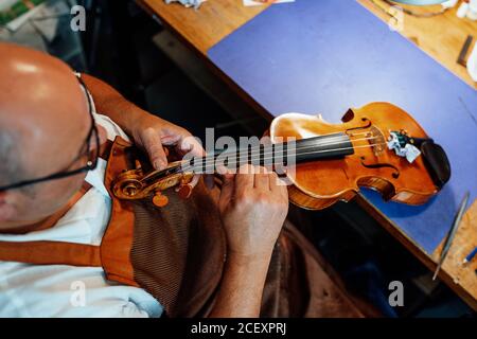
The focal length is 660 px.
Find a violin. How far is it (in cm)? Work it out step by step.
Position in the image: (321, 160)
Edge pixels: (115, 179), (442, 150)
Size in pixels = sqrt((442 - 115)^2 + (179 - 150)^2) = 328 px
Physical size: about 55.8 cm
Distance from the camera = focal length * physical size / size in pixels = 660 * 55.8 / 328 = 112.3 cm
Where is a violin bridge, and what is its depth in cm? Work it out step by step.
Position in the image: (376, 140)
Edge pixels: (373, 126), (380, 155)
Size in pixels = sqrt((380 - 373)^2 + (155 - 126)^2) = 30 px
Physical size: about 5.1 cm
Distance from the camera = focal length * physical size / size in pixels = 660 * 5.1 / 30 = 112.2 cm
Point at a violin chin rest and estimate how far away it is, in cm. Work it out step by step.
Position in the image: (436, 162)
Edge pixels: (427, 140), (443, 185)
Size in pixels = sqrt((443 - 427)^2 + (185 - 140)^2) = 48 px
Physical size: about 8.3 cm
Distance from the camera = focal length * physical size / size in pixels = 660 * 8.3 / 48 = 114.1 cm
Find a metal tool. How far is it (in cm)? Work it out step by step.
Position in the image: (452, 233)
Edge pixels: (434, 279), (469, 192)
Size in pixels = sqrt((469 - 434)^2 + (279 - 192)^2) = 94 px
Physical size: about 15.7 cm
Distance from the camera = focal length * physical size / size in pixels = 660 * 15.7 / 94 = 110.2 cm
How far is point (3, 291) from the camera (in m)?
0.905
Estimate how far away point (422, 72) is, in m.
1.261
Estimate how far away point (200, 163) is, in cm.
105.4
